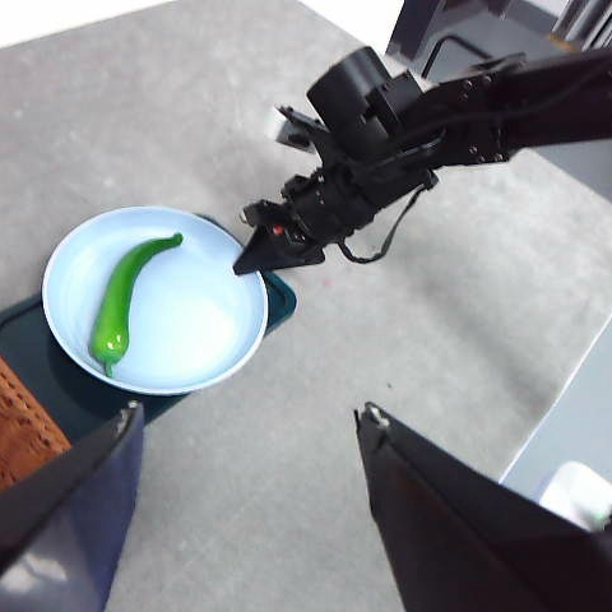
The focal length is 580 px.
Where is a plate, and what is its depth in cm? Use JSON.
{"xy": [196, 313], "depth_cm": 56.9}
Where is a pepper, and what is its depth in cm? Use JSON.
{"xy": [111, 328], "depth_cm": 51.0}
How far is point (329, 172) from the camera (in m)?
0.493
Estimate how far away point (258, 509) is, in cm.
46.8
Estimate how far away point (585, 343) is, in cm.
65.7
